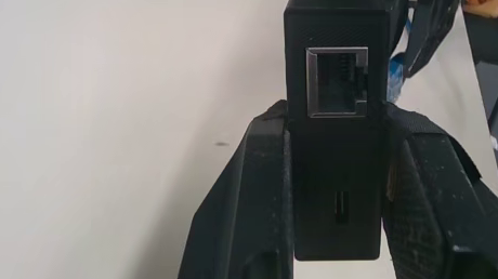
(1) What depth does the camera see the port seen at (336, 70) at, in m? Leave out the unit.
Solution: 0.086
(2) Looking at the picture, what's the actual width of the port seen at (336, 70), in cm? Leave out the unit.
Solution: 1.2
